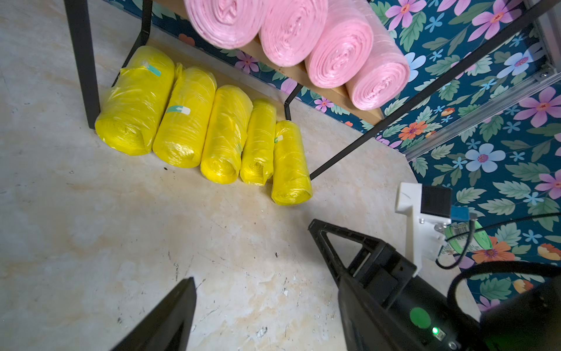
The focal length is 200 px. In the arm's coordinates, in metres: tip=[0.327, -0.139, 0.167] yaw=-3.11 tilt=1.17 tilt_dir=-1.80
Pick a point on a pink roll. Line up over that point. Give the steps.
Pink roll: at (291, 31)
Where the gripper would land: (194, 310)
Offset right in the picture: about -0.018 m (measured parallel to the ground, though from here the point appears right of the landing spot)
Offset up in the picture: about 0.129 m
Picture right, in the arm's axes = (cos(yaw), sin(yaw)) = (cos(-3.11), sin(-3.11)) = (-1.000, -0.032)
Picture up, in the arm's axes = (-sin(yaw), cos(yaw)) = (0.032, -1.000)
Move = offset right * picture right + offset up * picture up = -0.018 * (-1.000, -0.032) + 0.129 * (0.032, -1.000) = (0.022, -0.128) m
Target = tip + move = (0.327, -0.139) + (0.022, -0.128) = (0.349, -0.267) m
Distance to move = sqrt(0.022^2 + (-0.128)^2) = 0.130 m
Lined up already (within 0.02 m)? 0.130 >= 0.02, so no
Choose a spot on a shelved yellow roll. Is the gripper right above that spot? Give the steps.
Shelved yellow roll: at (182, 132)
Where the gripper would land: (194, 310)
Offset right in the picture: about -0.063 m
Offset up in the picture: about 0.156 m
Picture right, in the arm's axes = (cos(yaw), sin(yaw)) = (cos(-3.11), sin(-3.11)) = (-1.000, -0.032)
Picture up, in the arm's axes = (-sin(yaw), cos(yaw)) = (0.032, -1.000)
Move = offset right * picture right + offset up * picture up = -0.063 * (-1.000, -0.032) + 0.156 * (0.032, -1.000) = (0.068, -0.154) m
Target = tip + move = (0.327, -0.139) + (0.068, -0.154) = (0.395, -0.293) m
Distance to move = sqrt(0.068^2 + (-0.154)^2) = 0.168 m
Lined up (within 0.02 m)? 0.168 >= 0.02, so no
